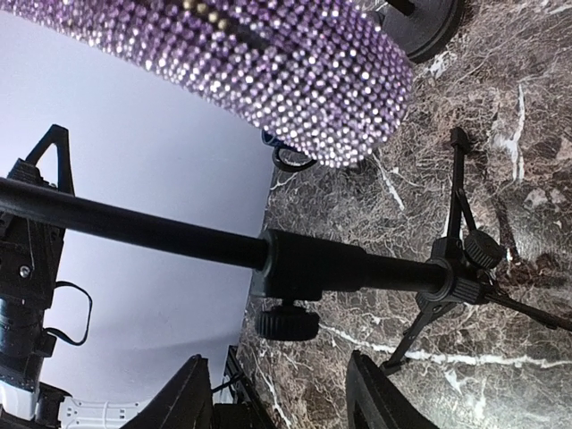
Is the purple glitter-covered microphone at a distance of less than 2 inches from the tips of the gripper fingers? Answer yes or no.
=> No.
